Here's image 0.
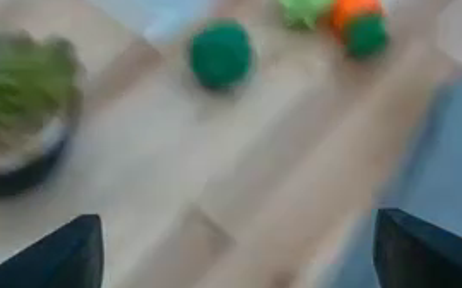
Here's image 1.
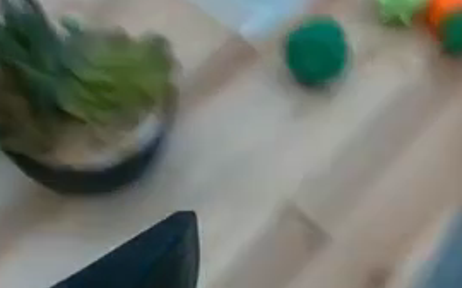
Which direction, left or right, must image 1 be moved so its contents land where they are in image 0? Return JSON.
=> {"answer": "left"}
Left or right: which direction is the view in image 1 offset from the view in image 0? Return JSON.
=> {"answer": "left"}
